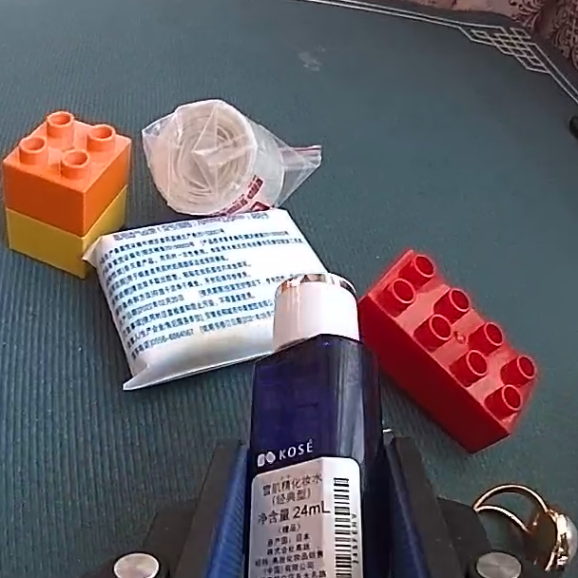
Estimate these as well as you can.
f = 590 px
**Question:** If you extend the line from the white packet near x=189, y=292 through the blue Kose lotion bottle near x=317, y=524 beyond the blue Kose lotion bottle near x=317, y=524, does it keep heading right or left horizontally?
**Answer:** right

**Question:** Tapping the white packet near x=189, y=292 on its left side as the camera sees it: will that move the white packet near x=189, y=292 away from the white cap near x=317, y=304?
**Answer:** no

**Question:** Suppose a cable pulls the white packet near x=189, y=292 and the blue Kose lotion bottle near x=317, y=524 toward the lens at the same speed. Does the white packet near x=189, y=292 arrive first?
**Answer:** no

